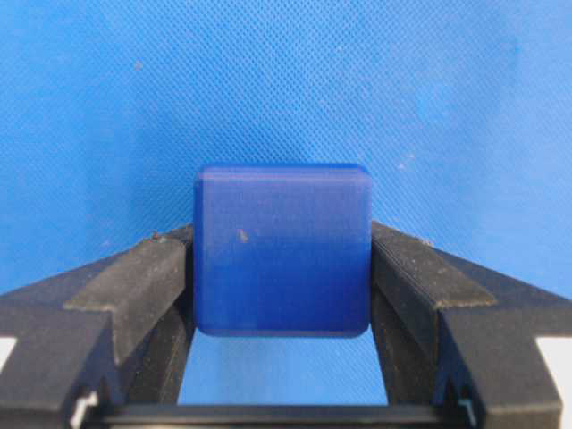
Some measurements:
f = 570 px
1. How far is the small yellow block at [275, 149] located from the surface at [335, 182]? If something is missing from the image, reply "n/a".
n/a
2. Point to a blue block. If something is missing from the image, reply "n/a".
[281, 251]
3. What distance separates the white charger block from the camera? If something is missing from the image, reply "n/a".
n/a
